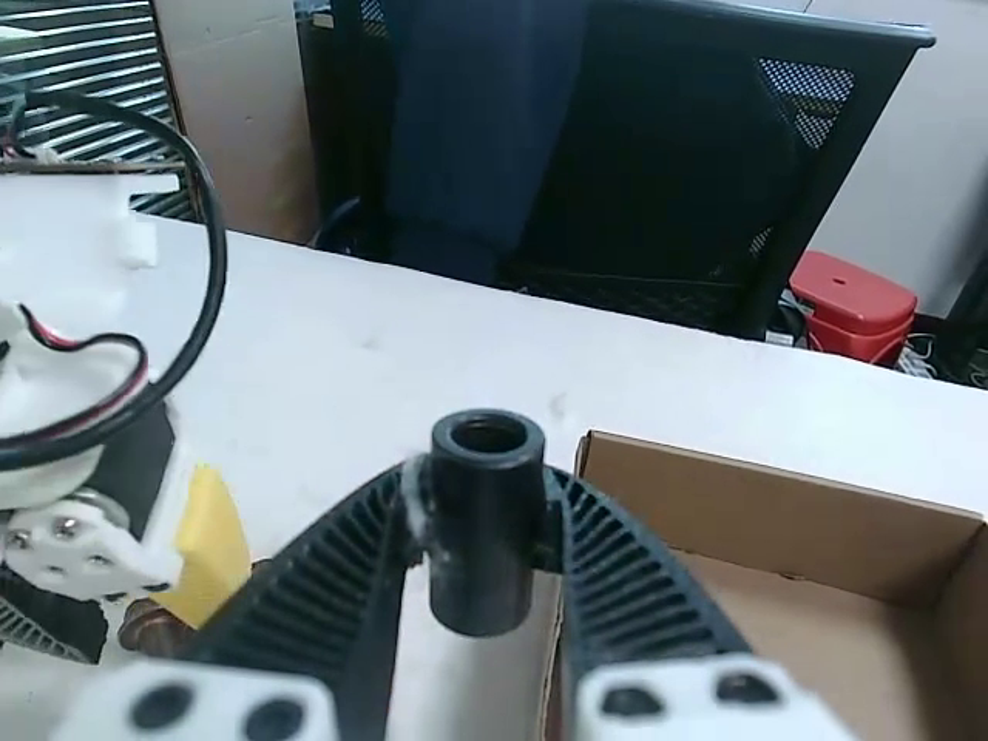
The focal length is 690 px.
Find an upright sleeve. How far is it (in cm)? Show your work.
Pixel: (487, 525)
Edge pixels: (473, 409), (473, 636)
Size in the image = 636 - 409 = 227 px
Actual size ≈ 4.0 cm
Distance = focal length · actual size / size in the image = 690 · 4.0 / 227 = 12.2 cm
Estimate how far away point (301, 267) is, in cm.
46.6
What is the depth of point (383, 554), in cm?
10.4
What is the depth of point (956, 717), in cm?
24.8
